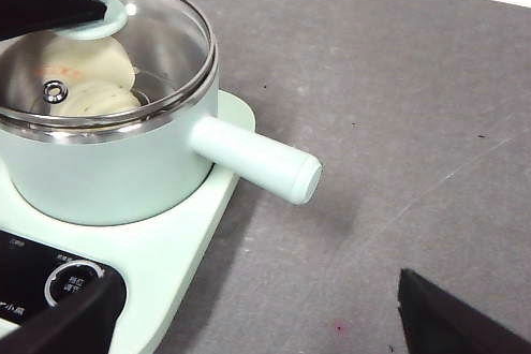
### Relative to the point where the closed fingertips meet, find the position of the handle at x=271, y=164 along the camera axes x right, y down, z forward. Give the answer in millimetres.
(8, -33, 162)

